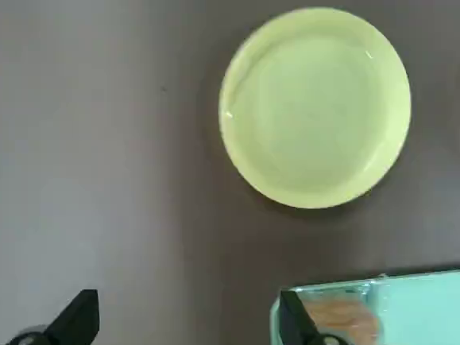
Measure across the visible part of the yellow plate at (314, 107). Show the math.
True span ~ 18.8 cm
Opposite edges: (219, 108), (410, 108)
Apparent span = 410 - 219 = 191 px
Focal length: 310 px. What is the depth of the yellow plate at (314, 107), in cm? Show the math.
Distance = focal length * true span / apparent span = 310 * 18.8 / 191 = 30.5 cm
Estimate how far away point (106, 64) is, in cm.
29.4
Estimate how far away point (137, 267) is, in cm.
32.1
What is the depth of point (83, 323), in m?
0.12
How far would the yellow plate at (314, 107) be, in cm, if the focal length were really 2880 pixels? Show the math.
Distance = focal length * true span / apparent span = 2880 * 18.8 / 191 = 283.5 cm
